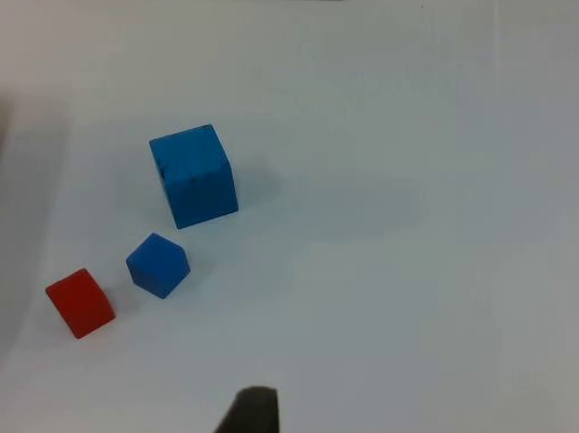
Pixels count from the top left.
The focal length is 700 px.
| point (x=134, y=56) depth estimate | 68.0 centimeters. |
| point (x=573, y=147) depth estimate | 56.1 centimeters. |
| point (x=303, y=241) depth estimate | 51.1 centimeters. |
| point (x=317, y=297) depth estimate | 47.6 centimeters. |
